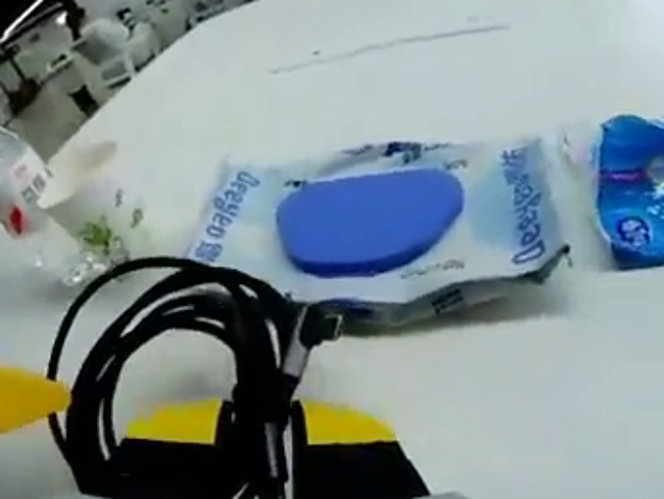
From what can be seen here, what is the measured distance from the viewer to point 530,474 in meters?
0.122

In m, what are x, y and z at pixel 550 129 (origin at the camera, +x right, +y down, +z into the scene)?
(0.149, -0.075, 0.239)

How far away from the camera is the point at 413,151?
255 millimetres

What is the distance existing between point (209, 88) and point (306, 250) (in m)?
0.403

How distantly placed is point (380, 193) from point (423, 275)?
2.70 inches

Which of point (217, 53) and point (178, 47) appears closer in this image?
point (217, 53)

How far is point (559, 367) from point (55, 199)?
1.039 ft

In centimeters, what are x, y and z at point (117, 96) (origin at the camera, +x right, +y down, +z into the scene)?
(-44.1, -32.2, 73.3)

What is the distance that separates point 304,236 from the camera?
0.746 feet

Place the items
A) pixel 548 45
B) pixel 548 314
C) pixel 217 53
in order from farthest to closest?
pixel 217 53, pixel 548 45, pixel 548 314

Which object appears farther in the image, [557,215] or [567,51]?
[567,51]

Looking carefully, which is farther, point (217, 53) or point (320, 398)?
point (217, 53)

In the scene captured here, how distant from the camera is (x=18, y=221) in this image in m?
0.240

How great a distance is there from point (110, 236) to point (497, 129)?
27.4cm

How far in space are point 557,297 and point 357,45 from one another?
38.6 centimetres

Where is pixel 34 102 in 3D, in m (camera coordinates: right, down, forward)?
(-3.878, -1.937, 4.121)

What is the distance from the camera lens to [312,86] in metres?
0.400

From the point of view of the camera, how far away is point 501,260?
16.7 cm

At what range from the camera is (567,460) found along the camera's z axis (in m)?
0.119

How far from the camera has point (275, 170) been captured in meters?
0.285

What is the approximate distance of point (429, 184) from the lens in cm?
22.3

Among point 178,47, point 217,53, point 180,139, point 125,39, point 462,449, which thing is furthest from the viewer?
point 125,39

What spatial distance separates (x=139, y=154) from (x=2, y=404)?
394mm
